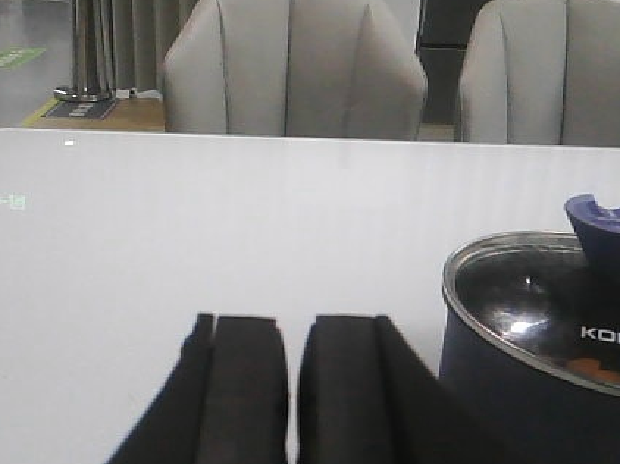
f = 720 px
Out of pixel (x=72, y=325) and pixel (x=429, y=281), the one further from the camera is pixel (x=429, y=281).
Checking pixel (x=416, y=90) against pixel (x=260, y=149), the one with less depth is pixel (x=260, y=149).
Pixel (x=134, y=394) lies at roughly 42.8 centimeters from the camera.
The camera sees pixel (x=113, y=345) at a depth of 47.2 centimeters.
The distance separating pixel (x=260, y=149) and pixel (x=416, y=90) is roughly 48.8 centimeters.
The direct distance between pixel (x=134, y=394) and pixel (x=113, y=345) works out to 5.5 centimeters.
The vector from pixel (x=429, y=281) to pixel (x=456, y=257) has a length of 17.0 centimeters.
